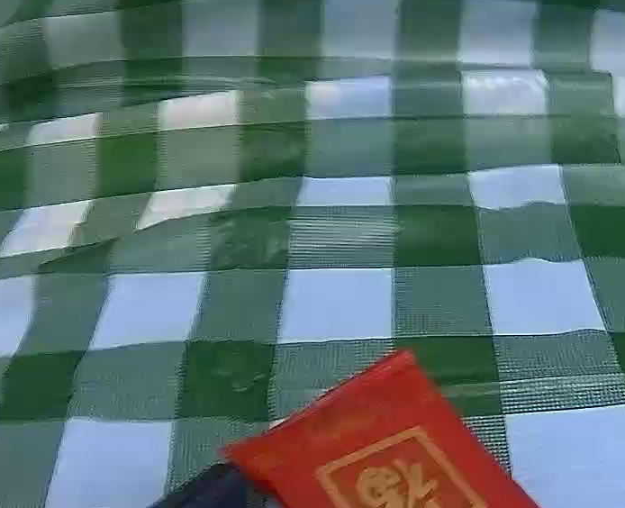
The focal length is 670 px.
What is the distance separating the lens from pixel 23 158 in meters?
0.269

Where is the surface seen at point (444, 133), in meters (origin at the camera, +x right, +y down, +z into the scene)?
(0.048, -0.046, 0.248)

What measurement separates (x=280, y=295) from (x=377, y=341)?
0.116ft

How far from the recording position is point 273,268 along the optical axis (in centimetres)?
21.1

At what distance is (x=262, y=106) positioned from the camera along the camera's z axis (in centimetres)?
26.3

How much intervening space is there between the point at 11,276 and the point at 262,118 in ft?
0.368

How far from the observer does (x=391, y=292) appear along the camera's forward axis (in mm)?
197

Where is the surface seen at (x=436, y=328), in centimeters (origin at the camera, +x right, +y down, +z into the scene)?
(3.4, 2.0, 18.4)

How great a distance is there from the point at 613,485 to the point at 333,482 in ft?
0.212

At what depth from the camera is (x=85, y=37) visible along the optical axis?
0.884 feet

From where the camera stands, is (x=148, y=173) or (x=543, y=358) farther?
(x=148, y=173)

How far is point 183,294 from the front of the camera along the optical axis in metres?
0.208

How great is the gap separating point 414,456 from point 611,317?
75mm

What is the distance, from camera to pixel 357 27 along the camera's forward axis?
272 mm

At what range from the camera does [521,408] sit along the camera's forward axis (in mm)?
158

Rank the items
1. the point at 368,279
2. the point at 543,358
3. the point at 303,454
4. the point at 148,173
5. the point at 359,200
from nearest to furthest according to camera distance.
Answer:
the point at 303,454 < the point at 543,358 < the point at 368,279 < the point at 359,200 < the point at 148,173

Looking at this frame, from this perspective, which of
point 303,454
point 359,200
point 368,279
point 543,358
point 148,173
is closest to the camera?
point 303,454

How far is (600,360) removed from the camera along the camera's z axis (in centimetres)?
16.6

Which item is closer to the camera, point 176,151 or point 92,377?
point 92,377

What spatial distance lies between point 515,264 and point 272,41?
5.66 inches

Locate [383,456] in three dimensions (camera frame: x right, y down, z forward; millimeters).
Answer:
(15, 45, 145)

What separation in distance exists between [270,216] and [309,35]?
90 mm

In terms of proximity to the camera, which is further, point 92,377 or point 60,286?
point 60,286
